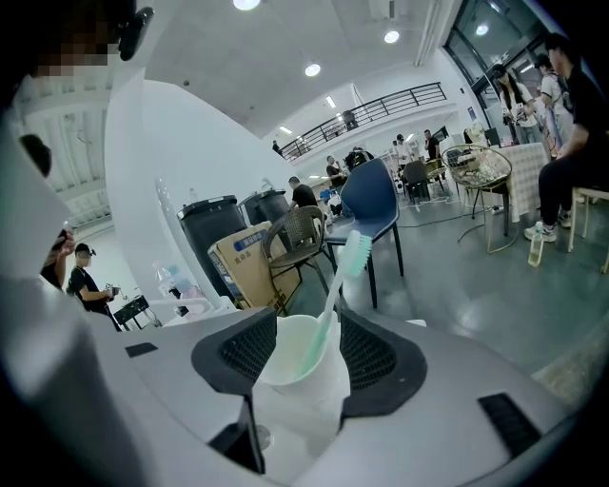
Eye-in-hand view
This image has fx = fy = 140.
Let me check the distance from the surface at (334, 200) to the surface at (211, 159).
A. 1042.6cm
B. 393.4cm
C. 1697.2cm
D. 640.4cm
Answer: B
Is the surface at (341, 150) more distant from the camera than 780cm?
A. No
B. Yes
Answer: A
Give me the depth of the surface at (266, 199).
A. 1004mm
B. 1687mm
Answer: B
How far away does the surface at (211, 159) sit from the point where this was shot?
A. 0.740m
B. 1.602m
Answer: B
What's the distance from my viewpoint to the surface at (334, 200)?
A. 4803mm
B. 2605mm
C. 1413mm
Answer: A
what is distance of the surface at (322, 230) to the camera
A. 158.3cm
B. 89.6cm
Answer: B
